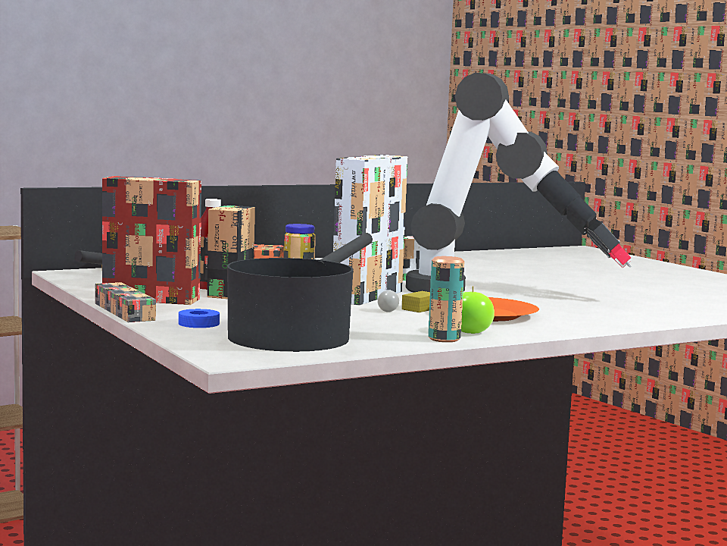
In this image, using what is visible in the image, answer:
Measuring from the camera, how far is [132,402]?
263.0cm

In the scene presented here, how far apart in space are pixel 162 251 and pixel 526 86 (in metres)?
3.608

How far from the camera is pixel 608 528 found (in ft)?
12.127

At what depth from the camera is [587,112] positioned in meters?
5.174

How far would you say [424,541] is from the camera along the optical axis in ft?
10.180

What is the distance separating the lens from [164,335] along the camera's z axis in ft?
6.162

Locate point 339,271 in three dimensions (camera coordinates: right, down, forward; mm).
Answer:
(-39, -2, 1934)

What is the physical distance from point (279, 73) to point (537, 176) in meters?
3.142

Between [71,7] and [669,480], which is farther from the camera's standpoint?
[71,7]

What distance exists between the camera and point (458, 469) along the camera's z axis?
312.3 centimetres

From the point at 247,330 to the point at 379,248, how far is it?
1.650 feet

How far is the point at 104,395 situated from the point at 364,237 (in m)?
0.837

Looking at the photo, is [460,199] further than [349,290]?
Yes

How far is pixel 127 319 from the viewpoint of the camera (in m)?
1.966

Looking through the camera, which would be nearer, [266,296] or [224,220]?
[266,296]

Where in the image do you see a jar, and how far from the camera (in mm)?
(299,241), 2492 mm

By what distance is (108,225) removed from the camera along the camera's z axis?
2.138 meters

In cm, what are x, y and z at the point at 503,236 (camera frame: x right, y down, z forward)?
(36.7, -9.4, 308.1)
